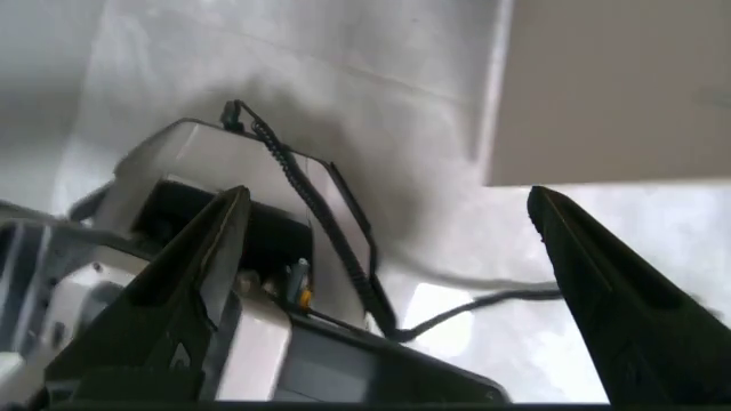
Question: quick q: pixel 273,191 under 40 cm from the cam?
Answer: No.

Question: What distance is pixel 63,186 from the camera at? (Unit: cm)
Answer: 87.9

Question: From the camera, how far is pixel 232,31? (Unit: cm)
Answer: 80.6

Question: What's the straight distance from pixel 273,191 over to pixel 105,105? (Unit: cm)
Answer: 58.3

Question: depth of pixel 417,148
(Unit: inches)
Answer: 30.5

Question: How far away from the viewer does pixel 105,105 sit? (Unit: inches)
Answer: 33.4

